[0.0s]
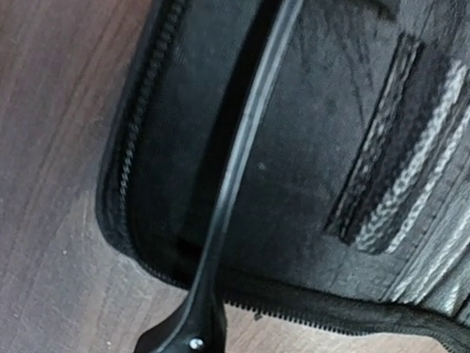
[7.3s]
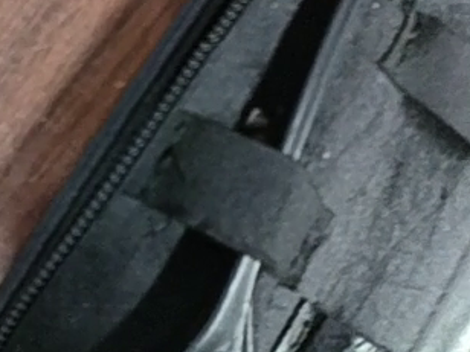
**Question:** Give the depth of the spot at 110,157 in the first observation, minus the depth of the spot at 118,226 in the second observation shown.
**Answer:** 2.2 cm

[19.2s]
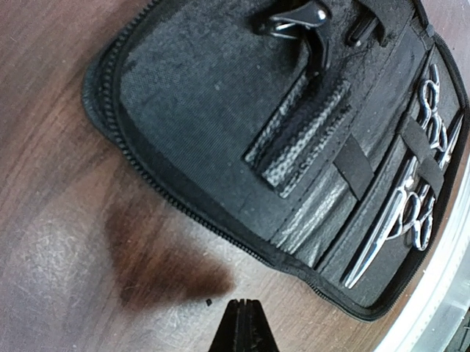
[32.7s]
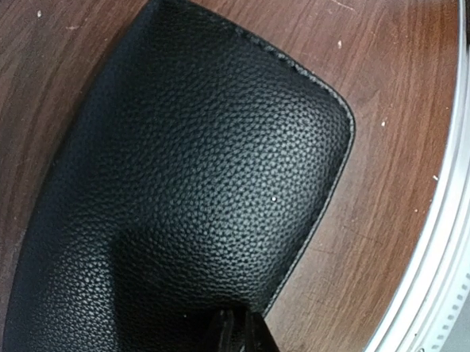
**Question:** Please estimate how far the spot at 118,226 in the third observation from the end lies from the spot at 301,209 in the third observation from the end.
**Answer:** Around 3.4 cm

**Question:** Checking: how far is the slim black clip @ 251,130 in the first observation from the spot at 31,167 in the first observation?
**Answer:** Around 8.4 cm

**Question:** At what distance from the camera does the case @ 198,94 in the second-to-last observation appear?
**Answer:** Around 8.1 cm

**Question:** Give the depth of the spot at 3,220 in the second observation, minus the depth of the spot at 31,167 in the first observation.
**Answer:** -3.1 cm

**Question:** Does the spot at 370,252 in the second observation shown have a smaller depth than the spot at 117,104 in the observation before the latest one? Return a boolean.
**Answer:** False

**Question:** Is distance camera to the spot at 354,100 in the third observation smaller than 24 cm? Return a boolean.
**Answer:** True

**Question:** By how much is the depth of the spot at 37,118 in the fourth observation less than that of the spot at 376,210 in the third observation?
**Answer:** 2.4 cm

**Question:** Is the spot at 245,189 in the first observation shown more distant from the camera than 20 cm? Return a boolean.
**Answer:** False

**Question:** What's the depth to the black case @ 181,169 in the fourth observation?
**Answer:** Around 8.6 cm

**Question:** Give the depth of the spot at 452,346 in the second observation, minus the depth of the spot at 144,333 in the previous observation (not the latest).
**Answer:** 3.2 cm

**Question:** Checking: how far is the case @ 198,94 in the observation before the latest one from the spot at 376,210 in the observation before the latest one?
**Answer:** Around 10.9 cm

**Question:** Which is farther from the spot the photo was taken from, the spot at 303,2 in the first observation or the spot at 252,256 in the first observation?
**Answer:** The spot at 252,256 in the first observation

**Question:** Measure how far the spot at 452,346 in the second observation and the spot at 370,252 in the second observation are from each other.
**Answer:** Around 4.1 cm

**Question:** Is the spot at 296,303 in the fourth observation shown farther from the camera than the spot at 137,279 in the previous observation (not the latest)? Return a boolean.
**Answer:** True

